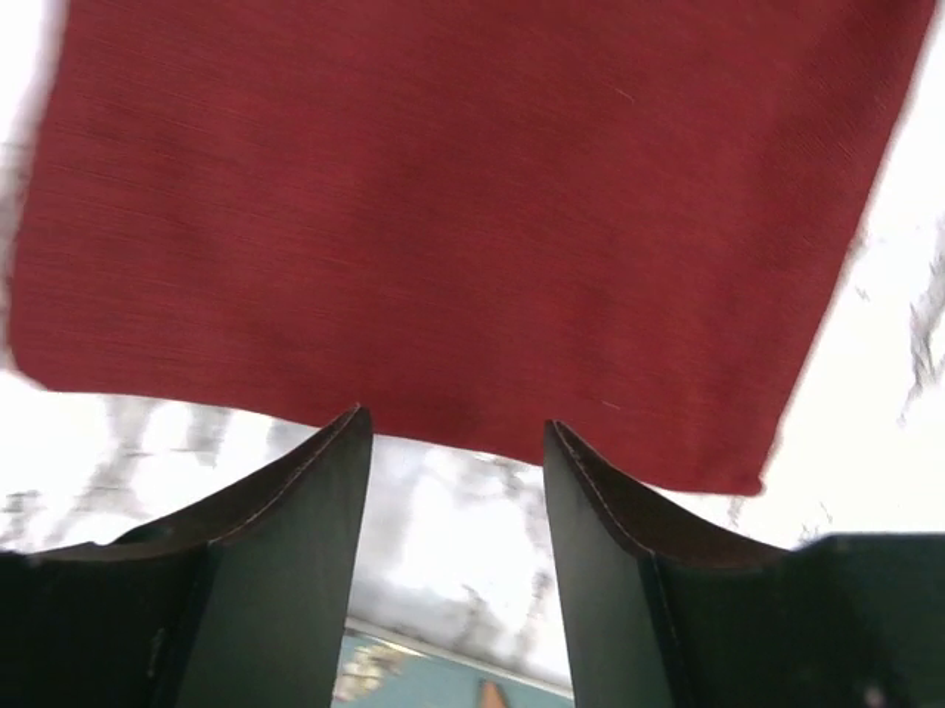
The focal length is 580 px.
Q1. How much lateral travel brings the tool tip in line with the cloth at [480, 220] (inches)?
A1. 0.3 in right

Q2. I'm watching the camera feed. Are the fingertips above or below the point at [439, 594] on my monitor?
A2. above

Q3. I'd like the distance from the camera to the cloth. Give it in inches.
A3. 7.3 in

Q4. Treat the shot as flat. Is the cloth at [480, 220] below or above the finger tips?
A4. above

